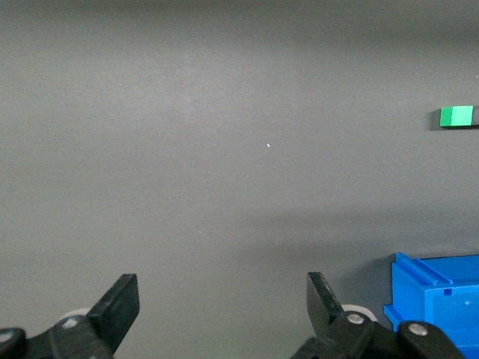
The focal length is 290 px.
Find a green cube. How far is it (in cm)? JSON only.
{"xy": [456, 115], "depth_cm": 53.0}
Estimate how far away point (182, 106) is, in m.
0.56
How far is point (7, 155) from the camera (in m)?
0.58
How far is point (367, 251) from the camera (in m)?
0.60
